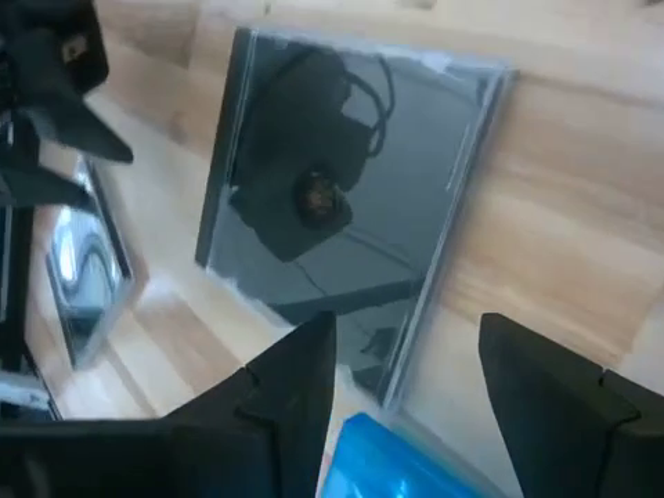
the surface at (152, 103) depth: 31cm.
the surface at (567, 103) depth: 12cm.
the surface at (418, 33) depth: 16cm.
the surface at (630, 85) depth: 11cm.
